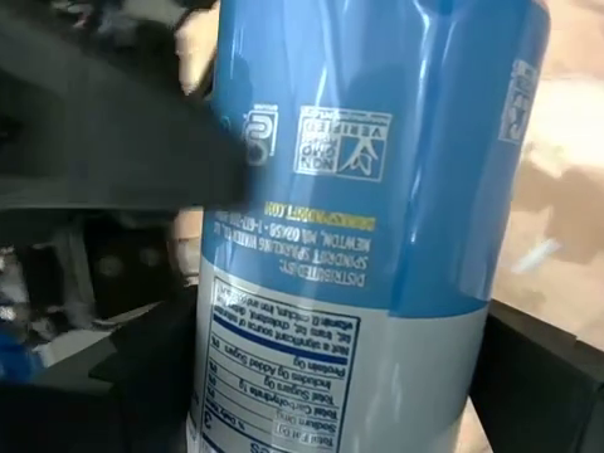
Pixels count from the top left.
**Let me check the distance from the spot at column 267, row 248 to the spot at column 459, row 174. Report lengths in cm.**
Approx. 3.3 cm.

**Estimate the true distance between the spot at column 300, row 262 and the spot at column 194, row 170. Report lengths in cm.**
Approx. 2.4 cm.

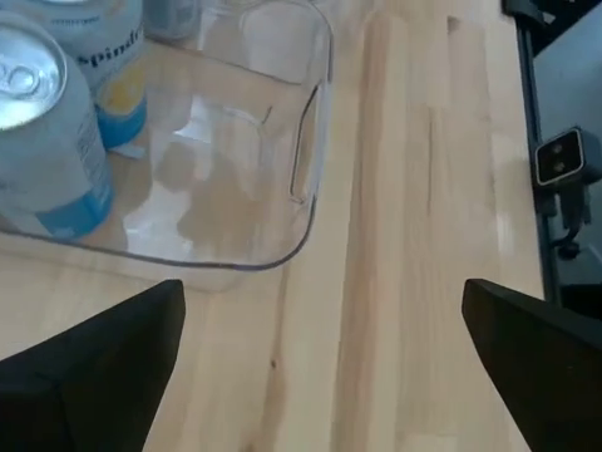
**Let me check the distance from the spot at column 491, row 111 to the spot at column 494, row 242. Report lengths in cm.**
Approx. 14.8 cm.

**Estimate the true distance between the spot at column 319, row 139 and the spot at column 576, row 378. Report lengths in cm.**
Approx. 29.3 cm.

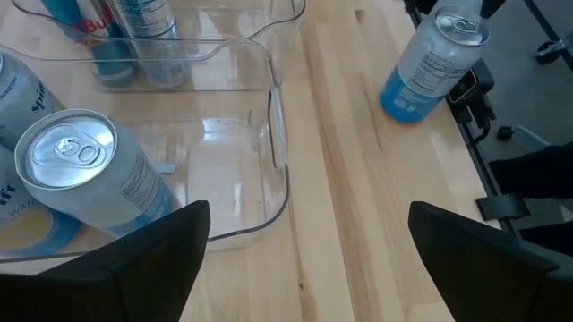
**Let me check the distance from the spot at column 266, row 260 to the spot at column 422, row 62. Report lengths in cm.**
Approx. 25.4 cm.

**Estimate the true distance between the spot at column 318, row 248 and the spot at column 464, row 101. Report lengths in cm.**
Approx. 26.1 cm.

